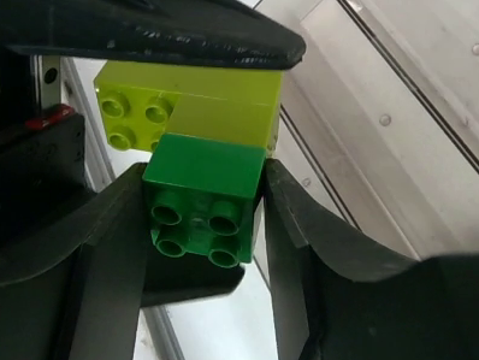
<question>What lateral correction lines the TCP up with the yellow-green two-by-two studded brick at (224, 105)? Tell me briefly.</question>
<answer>0.5 centimeters to the right.</answer>
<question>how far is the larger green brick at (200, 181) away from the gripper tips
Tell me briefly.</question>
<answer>Something like 2.3 centimeters.</answer>
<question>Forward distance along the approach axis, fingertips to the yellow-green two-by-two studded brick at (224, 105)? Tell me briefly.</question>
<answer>About 1.8 centimeters.</answer>
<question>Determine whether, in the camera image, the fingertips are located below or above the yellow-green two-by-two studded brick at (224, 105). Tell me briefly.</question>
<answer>The fingertips appear below the yellow-green two-by-two studded brick at (224, 105) in the camera image.</answer>
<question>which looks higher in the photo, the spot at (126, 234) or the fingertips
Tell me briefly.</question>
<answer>In the photo, the fingertips appear higher than the spot at (126, 234).</answer>
